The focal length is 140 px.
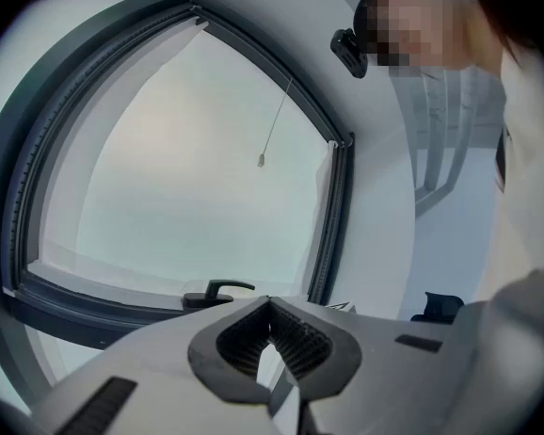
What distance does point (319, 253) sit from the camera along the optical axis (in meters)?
0.536

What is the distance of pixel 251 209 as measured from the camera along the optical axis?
0.373 m

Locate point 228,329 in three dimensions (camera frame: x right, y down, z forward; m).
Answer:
(-0.022, 0.057, 0.059)

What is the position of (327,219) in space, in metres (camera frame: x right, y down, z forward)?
(0.226, 0.008, 0.562)

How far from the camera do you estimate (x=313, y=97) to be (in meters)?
0.432

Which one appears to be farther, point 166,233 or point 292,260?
point 292,260

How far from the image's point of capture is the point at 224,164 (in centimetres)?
32.1

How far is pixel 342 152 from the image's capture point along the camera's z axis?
24.08 inches

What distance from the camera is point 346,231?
54.1 cm

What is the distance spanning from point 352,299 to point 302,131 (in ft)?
2.181

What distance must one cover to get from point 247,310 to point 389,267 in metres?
0.525

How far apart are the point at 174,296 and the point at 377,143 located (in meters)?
0.918

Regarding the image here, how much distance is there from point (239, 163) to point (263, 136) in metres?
0.126

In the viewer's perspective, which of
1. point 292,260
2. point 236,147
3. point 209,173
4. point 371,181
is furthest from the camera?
point 371,181

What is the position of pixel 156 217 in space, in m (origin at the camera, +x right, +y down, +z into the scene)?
(-0.224, -0.003, 0.231)

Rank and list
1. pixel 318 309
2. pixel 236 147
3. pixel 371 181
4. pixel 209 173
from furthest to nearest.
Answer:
pixel 371 181
pixel 236 147
pixel 209 173
pixel 318 309

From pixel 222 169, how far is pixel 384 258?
1.881 feet

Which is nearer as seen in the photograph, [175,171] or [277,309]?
[277,309]

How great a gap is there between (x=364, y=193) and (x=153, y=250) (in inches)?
27.86

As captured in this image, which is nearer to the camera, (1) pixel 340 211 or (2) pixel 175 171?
(2) pixel 175 171

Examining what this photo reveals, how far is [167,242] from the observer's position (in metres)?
0.243

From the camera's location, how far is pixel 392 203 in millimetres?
441

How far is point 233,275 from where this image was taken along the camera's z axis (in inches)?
13.42
